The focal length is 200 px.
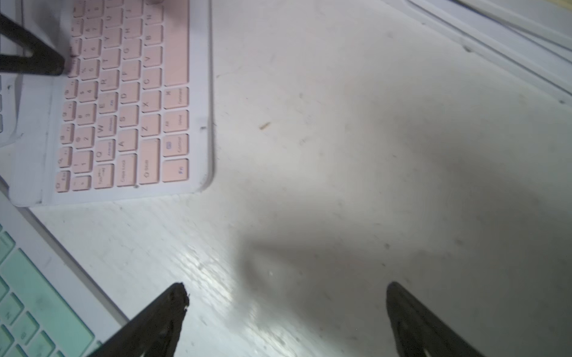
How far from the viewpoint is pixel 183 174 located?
14.0cm

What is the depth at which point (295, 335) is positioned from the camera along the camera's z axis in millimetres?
122

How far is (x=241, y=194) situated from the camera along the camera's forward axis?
0.136 metres

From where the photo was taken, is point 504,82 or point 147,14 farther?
point 147,14

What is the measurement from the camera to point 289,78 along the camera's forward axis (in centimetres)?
14.6

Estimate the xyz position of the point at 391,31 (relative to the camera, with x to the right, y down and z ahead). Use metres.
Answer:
(0.075, -0.098, 0.145)

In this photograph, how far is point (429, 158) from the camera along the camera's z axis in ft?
0.429

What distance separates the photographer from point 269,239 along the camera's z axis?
0.131m

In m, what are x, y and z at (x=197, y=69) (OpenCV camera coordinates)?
(-0.066, -0.076, 0.150)

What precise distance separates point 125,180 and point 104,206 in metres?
0.022

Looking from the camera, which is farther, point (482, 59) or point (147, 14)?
point (147, 14)

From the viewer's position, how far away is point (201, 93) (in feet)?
0.483

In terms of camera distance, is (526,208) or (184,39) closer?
(526,208)

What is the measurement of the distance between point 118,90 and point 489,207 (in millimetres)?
265

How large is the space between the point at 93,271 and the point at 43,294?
3.3 cm

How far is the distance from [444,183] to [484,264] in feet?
0.156

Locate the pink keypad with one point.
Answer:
(128,102)

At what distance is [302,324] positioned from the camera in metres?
0.122
